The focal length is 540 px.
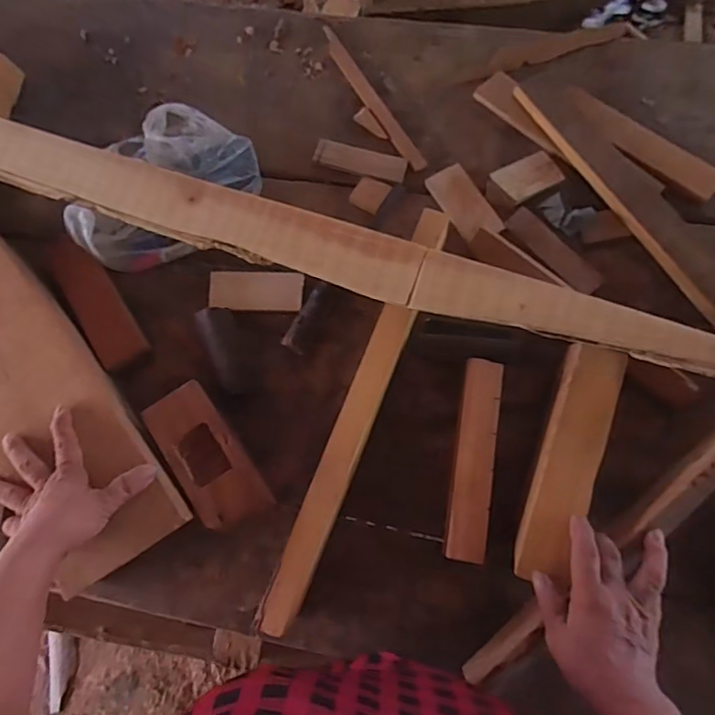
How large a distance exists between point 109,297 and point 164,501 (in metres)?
0.259

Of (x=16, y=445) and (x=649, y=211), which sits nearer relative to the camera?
(x=16, y=445)

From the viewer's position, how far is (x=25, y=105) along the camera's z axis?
0.736 meters

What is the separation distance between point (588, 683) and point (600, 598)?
0.061m

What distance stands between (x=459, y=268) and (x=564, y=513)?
250 millimetres

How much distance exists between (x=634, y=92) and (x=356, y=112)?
1.228 feet

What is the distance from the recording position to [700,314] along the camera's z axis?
59.9cm

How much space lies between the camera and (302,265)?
55.6 cm

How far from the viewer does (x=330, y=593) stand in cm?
54.7

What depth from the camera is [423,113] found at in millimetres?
710

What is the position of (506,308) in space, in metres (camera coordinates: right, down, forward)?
(0.144, -0.047, 0.521)

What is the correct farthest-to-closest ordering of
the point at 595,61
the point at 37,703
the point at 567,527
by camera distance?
1. the point at 37,703
2. the point at 595,61
3. the point at 567,527

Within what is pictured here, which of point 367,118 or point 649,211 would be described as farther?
point 367,118

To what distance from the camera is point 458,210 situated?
0.649 meters

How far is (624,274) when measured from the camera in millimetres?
643

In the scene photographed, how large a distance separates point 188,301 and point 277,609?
0.360 meters

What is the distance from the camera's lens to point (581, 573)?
444mm

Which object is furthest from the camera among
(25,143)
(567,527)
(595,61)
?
(595,61)

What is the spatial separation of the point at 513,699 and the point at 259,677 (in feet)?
1.181

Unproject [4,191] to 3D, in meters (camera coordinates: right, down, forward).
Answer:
(-0.458, -0.215, 0.698)

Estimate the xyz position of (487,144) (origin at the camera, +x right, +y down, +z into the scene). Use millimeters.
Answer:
(165, -269, 681)

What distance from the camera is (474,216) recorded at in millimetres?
642
